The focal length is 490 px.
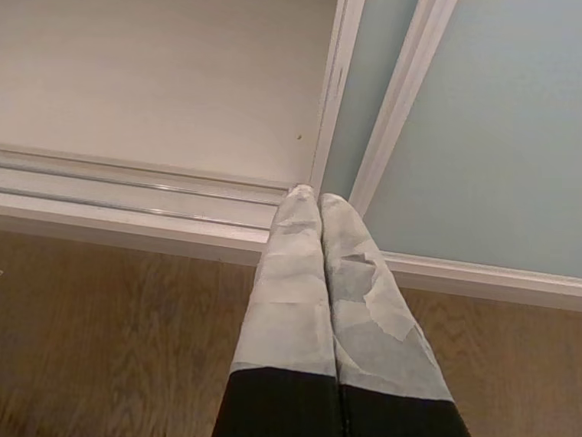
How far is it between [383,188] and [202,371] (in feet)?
1.124

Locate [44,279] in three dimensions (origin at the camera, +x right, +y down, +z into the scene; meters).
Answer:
(-0.352, 0.087, 0.684)

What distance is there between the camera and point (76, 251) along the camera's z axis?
2.320ft

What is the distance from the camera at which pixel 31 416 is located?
60.4 centimetres

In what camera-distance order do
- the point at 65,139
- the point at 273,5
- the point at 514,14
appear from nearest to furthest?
1. the point at 514,14
2. the point at 65,139
3. the point at 273,5

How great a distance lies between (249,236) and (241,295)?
0.080 metres

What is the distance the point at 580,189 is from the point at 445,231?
14.5 centimetres

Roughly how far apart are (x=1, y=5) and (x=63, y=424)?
67.8 cm

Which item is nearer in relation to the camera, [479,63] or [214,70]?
[479,63]

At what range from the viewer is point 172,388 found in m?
0.635

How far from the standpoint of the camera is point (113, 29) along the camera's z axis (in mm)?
802

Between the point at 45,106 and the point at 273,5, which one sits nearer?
the point at 45,106

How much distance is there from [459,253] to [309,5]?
19.79 inches

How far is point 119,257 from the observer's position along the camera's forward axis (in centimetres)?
70.8

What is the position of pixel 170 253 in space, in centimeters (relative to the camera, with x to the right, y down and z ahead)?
(-17.7, 5.1, 71.4)

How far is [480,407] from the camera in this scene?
65.7cm

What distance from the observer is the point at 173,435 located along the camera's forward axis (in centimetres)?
61.0

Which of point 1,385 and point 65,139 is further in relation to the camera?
point 65,139

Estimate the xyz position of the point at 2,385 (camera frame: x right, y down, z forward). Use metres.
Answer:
(-0.375, 0.217, 0.617)

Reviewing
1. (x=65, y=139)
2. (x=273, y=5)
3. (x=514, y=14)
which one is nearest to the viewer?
(x=514, y=14)

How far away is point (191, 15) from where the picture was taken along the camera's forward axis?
2.719 feet

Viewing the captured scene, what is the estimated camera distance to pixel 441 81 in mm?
383

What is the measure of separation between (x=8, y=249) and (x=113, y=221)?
179mm
